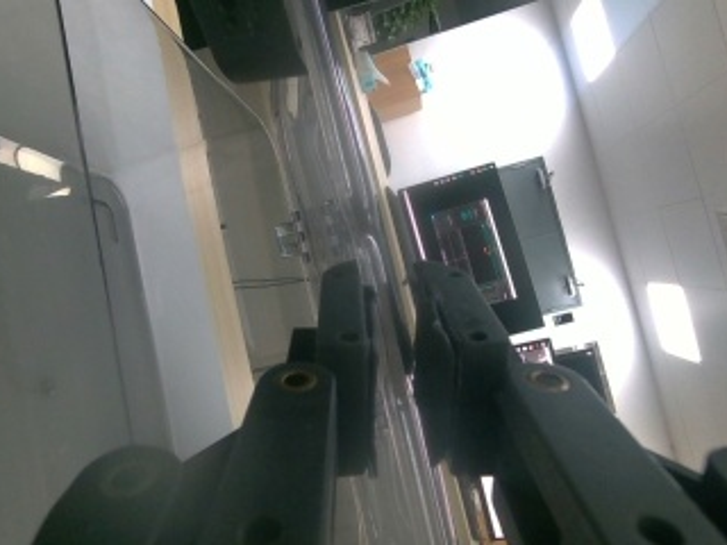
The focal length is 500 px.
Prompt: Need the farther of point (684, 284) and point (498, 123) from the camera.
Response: point (498, 123)

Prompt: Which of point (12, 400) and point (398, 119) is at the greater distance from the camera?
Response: point (398, 119)

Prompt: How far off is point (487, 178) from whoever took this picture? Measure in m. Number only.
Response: 1.75

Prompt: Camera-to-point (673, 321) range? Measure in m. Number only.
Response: 3.57

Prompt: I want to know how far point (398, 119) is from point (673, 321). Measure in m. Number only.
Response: 2.57

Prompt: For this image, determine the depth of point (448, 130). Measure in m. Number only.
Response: 4.09

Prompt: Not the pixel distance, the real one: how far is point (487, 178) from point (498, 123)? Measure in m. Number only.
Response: 2.57

